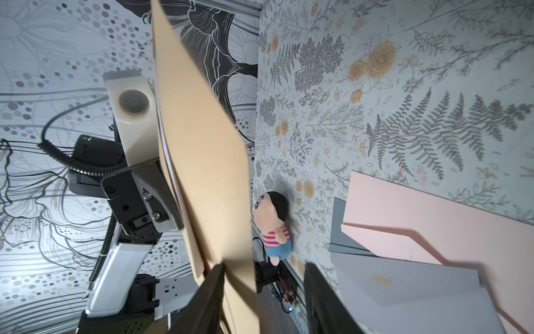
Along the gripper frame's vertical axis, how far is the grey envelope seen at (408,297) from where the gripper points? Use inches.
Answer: down by 6 in
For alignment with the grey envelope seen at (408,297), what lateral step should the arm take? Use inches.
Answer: right by 7 in
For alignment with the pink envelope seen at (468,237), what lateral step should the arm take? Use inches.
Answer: right by 9 in
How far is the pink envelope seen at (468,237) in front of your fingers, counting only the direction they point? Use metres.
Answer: around 0.09 m
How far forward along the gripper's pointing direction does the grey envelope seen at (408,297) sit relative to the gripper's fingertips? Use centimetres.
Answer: around 8 cm
